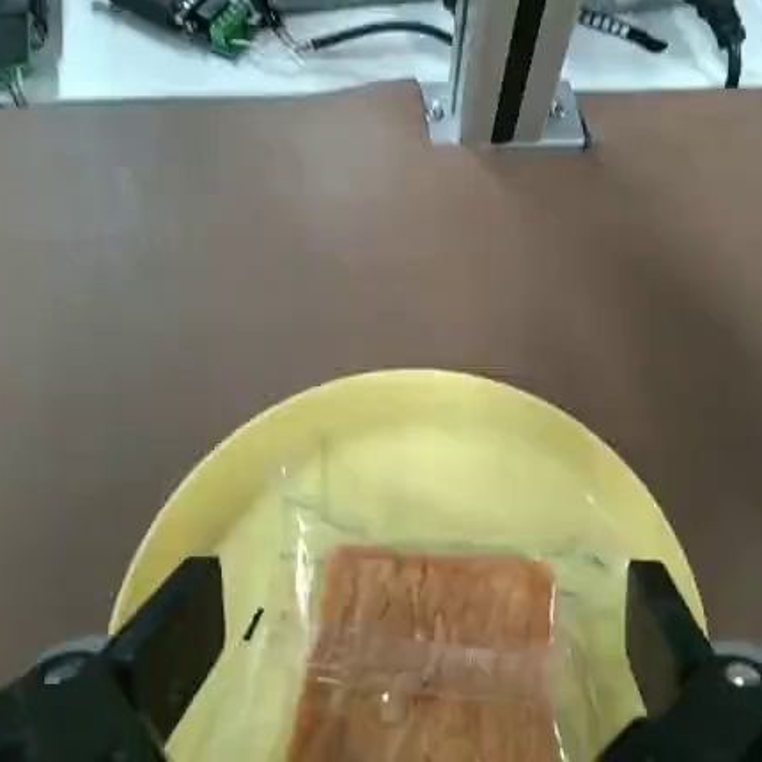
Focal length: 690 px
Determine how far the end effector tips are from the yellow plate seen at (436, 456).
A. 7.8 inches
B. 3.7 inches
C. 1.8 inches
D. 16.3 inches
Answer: B
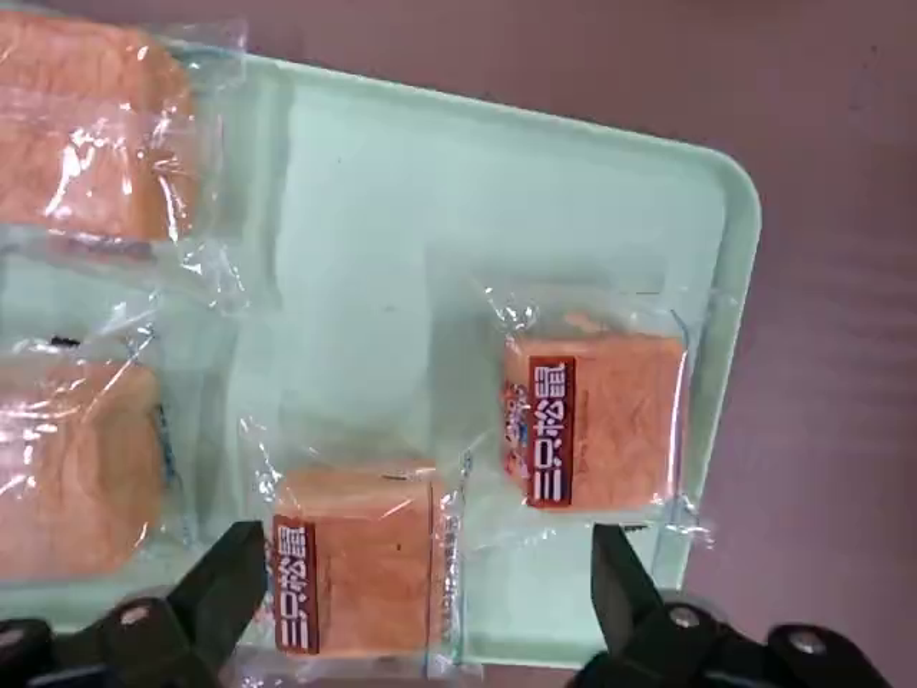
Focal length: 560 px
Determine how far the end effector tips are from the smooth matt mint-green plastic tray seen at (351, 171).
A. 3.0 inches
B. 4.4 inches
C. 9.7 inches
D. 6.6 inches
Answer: D
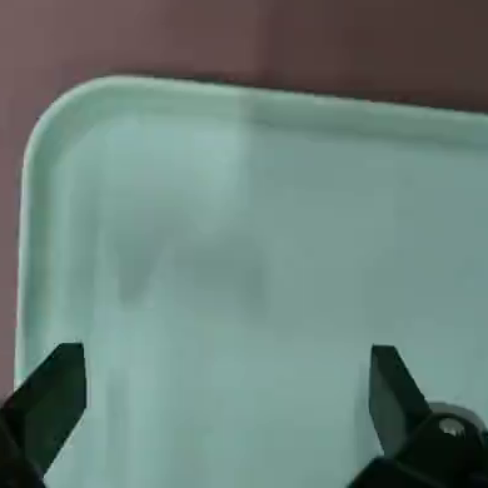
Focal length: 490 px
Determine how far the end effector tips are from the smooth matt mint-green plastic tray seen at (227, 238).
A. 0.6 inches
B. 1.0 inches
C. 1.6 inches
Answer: C
